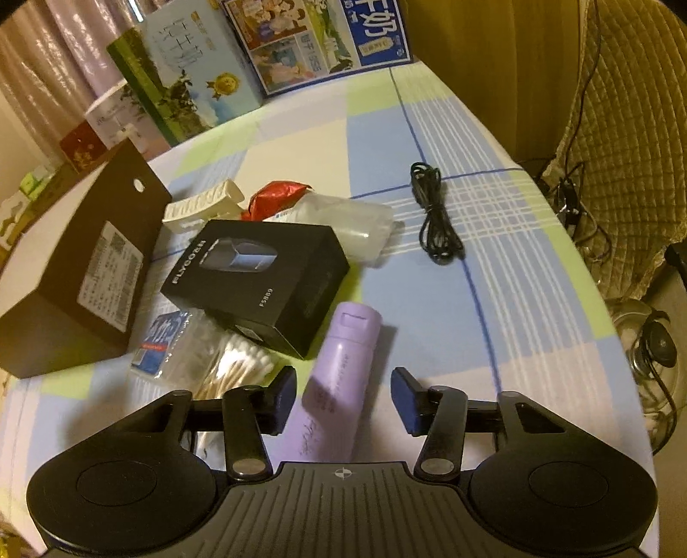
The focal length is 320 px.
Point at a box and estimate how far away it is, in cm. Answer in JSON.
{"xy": [268, 281], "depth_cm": 20.0}
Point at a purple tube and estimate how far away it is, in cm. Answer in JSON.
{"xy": [320, 429], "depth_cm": 15.8}
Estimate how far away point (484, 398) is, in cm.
16.6
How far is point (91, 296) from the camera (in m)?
0.23
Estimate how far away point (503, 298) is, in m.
0.20
